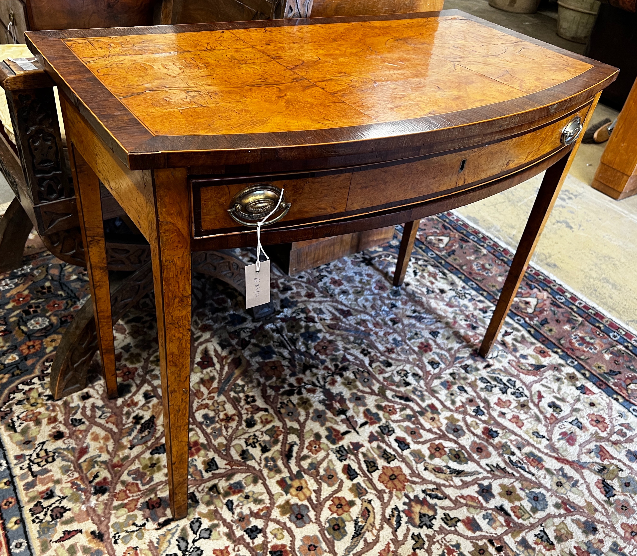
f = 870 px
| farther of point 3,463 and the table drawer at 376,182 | Point 3,463 |
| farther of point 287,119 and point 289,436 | Point 289,436 |
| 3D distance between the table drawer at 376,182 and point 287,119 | 0.15m |
